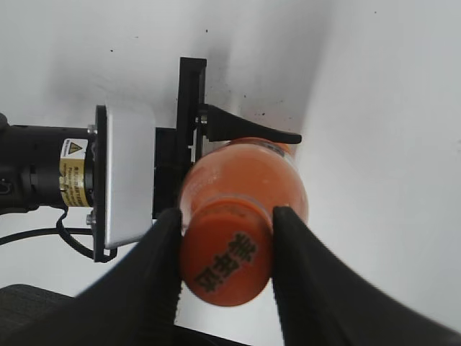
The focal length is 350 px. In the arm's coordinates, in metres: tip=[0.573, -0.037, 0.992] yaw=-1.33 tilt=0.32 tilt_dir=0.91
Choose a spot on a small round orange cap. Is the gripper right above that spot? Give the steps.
Small round orange cap: pixel (227, 262)
Spot straight below the gripper: (228, 233)
Gap right in the image ≈ 0.003 m
Gap up in the image ≈ -0.002 m
Image right, in the arm's axes = (cos(yaw), sin(yaw)) = (cos(-1.33), sin(-1.33)) = (0.238, -0.971)
Image up, in the arm's axes = (-sin(yaw), cos(yaw)) = (0.971, 0.238)
Move = gap right × image right + gap up × image up = 0.003 × (0.238, -0.971) + (-0.002) × (0.971, 0.238) = (-0.001, -0.003) m
Target = tip + move = (0.573, -0.037) + (-0.001, -0.003) = (0.572, -0.040) m
Distance to move = √((-0.001)² + (-0.003)²) = 0.003 m
Lined up (within 0.02 m)? 0.003 < 0.02, so yes
